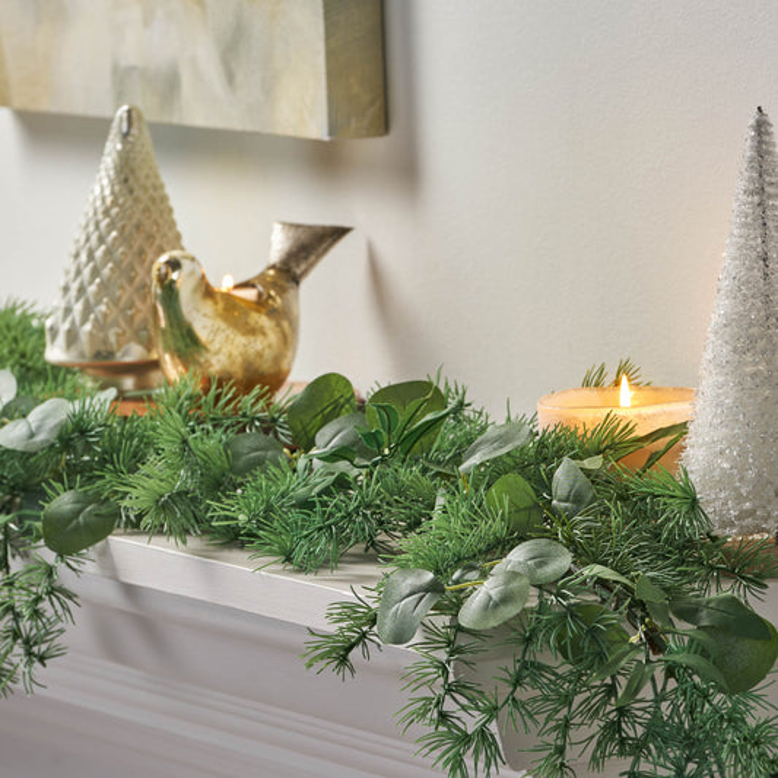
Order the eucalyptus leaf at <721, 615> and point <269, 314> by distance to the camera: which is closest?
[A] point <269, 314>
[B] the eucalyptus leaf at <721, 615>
[B] the eucalyptus leaf at <721, 615>
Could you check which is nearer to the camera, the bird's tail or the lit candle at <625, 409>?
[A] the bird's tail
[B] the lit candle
[B] the lit candle
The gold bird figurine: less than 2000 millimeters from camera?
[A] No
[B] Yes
[B] Yes
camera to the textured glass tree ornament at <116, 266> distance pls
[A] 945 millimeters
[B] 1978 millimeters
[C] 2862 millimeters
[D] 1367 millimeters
[D] 1367 millimeters
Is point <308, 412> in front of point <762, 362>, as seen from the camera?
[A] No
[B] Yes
[A] No
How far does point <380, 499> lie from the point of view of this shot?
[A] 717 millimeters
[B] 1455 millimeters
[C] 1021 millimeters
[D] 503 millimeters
[C] 1021 millimeters
